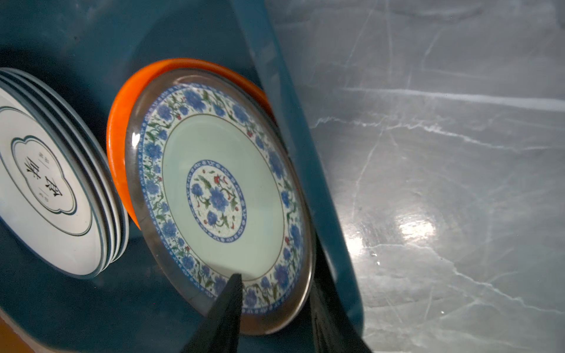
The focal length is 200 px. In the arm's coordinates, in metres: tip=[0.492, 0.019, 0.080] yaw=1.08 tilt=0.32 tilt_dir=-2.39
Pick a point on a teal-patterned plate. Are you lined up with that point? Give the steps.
Teal-patterned plate: at (220, 189)
Going straight down, the gripper lands at: (282, 257)
Offset right in the image ~ -0.047 m
Offset up in the image ~ 0.025 m
Image right, in the arm's axes = (cos(yaw), sin(yaw)) = (cos(1.08), sin(1.08)) = (0.471, 0.882)
Image up, in the arm's axes = (-sin(yaw), cos(yaw)) = (-0.882, 0.471)
Move = offset right * image right + offset up * image up = -0.047 * (0.471, 0.882) + 0.025 * (-0.882, 0.471) = (-0.044, -0.030) m
Goal = tip + move = (0.492, 0.019) + (-0.044, -0.030) = (0.448, -0.011) m
Distance to move = sqrt((-0.044)**2 + (-0.030)**2) = 0.053 m
Lined up (within 0.02 m)? 0.053 >= 0.02, so no
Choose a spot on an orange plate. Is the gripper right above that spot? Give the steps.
Orange plate: at (122, 128)
Going straight down, the gripper lands at: (282, 257)
Offset right in the image ~ -0.118 m
Offset up in the image ~ 0.058 m
Image right, in the arm's axes = (cos(yaw), sin(yaw)) = (cos(1.08), sin(1.08)) = (0.471, 0.882)
Image up, in the arm's axes = (-sin(yaw), cos(yaw)) = (-0.882, 0.471)
Move = offset right * image right + offset up * image up = -0.118 * (0.471, 0.882) + 0.058 * (-0.882, 0.471) = (-0.107, -0.077) m
Goal = tip + move = (0.492, 0.019) + (-0.107, -0.077) = (0.385, -0.058) m
Distance to move = sqrt((-0.107)**2 + (-0.077)**2) = 0.132 m
Lined up (within 0.02 m)? 0.132 >= 0.02, so no
